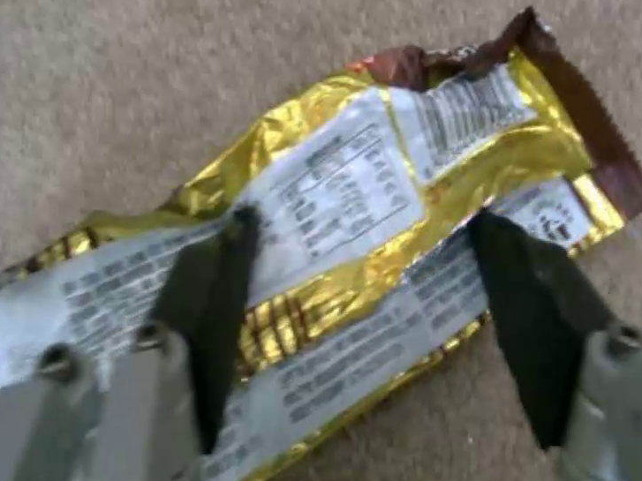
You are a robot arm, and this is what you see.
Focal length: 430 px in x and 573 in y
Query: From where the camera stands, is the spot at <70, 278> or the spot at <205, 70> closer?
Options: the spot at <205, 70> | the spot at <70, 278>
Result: the spot at <70, 278>
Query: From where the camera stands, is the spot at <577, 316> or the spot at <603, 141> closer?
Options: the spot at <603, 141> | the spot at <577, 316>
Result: the spot at <577, 316>
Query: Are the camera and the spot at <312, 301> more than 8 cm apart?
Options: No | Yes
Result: Yes
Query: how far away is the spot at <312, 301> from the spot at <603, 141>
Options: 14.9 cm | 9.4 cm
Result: 9.4 cm
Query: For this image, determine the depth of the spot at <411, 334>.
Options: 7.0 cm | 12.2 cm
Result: 12.2 cm
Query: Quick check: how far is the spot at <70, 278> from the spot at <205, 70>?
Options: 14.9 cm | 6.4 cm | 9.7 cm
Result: 6.4 cm
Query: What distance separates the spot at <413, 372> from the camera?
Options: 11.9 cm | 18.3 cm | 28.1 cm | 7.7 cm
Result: 11.9 cm
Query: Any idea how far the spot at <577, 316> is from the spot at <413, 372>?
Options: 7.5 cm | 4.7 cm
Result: 4.7 cm
